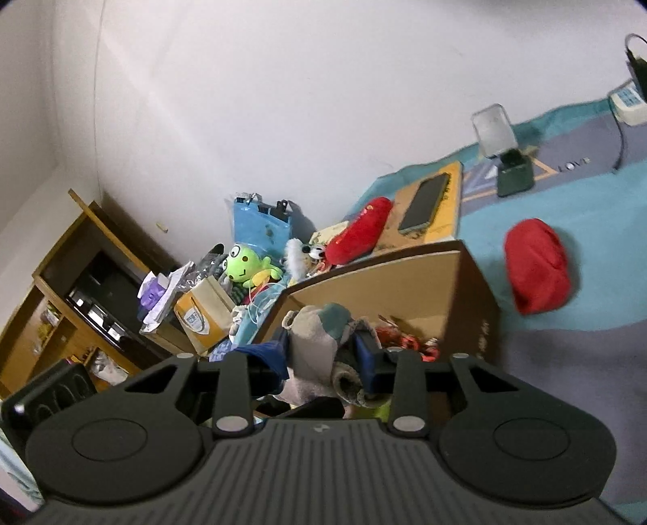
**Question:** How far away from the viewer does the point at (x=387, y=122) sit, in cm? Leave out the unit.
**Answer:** 61.6

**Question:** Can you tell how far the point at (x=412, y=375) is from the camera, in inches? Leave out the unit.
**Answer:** 3.0

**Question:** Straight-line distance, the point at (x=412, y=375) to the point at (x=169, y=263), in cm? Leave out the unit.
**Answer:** 235.4

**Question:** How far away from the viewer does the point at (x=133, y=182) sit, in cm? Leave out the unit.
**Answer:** 137.4

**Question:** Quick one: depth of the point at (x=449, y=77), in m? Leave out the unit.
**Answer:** 0.468

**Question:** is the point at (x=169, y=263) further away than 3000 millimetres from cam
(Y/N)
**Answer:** N

